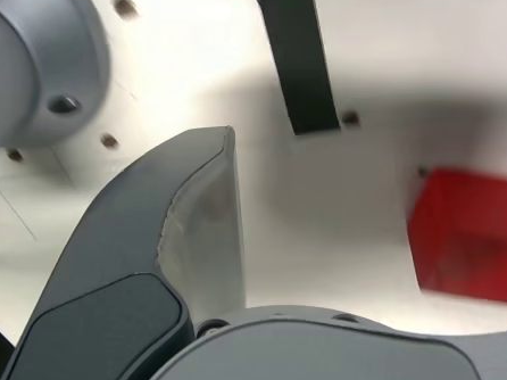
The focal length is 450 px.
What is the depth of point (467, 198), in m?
0.182
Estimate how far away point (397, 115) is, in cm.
18.5
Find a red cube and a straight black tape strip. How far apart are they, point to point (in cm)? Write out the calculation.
Red cube: pixel (479, 236), depth ≈ 16.9 cm
Straight black tape strip: pixel (285, 14), depth ≈ 16.6 cm
Gap in the image plane ≈ 11.2 cm
Depth gap = 16.9 − 16.6 = 0.3 cm
Total distance = √(gap in the image plane² + depth gap²) = √(11.2² + 0.3²) = 11.2 cm
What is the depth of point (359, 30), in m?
0.165
